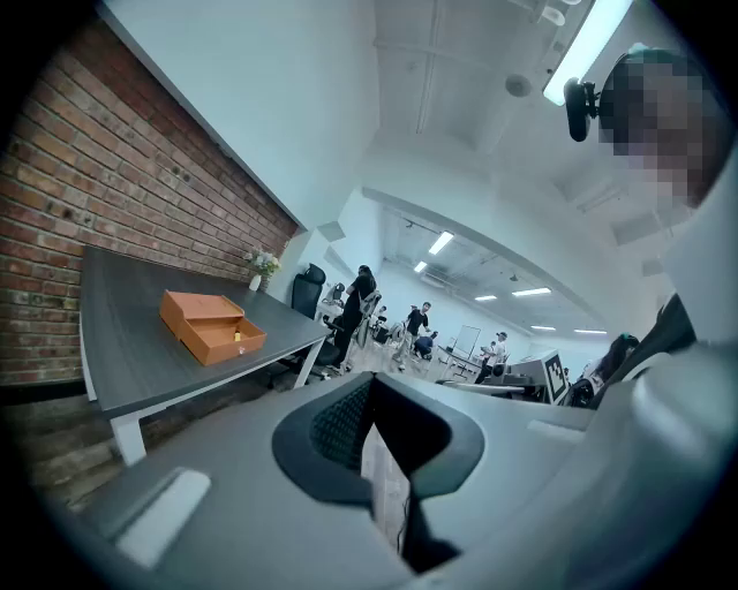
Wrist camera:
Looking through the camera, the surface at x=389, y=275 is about 5.4 metres away.
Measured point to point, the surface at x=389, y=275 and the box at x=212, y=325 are 5.1 metres apart.
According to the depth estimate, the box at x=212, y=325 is 0.4 metres from the camera.
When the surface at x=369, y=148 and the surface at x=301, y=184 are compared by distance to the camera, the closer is the surface at x=301, y=184.
